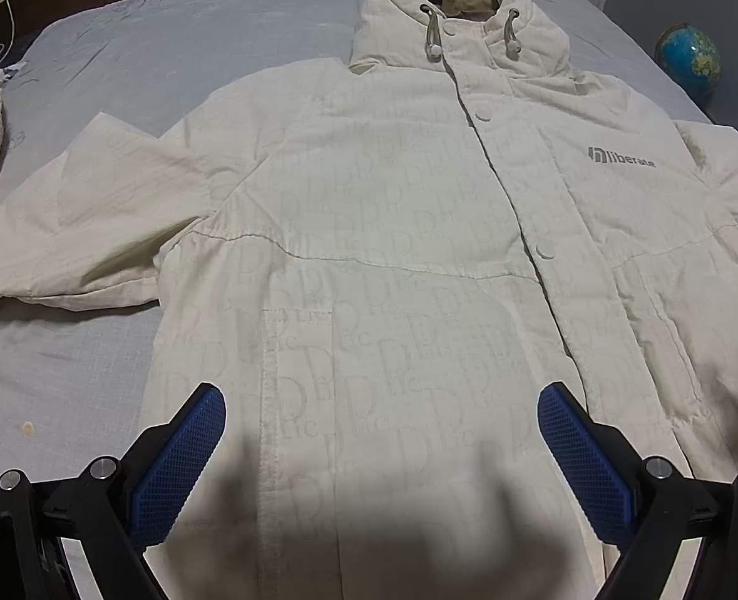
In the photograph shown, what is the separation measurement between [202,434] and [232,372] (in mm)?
81

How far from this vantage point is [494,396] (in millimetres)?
179

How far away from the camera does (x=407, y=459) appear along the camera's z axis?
0.158 meters

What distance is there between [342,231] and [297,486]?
6.05 inches

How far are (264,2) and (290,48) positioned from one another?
0.254m

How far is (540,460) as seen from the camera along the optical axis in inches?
6.34

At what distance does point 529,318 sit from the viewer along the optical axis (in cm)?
21.5

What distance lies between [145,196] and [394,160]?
18.7cm

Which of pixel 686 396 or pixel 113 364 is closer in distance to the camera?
pixel 686 396

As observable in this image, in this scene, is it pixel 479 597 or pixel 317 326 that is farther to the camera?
pixel 317 326

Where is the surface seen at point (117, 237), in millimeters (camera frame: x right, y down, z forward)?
(-170, -40, 218)

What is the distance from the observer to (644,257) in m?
0.238

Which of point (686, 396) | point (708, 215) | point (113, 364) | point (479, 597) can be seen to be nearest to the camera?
point (479, 597)

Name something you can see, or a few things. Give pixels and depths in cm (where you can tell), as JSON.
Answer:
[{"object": "cream hooded jacket", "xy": [415, 221], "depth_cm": 25.1}, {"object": "grey-blue sheet", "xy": [69, 78]}]

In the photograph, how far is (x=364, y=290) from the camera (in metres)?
0.214

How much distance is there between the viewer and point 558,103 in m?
0.325

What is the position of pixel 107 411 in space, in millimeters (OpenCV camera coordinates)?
(-163, 71, 193)

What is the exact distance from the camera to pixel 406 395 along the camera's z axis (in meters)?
0.176
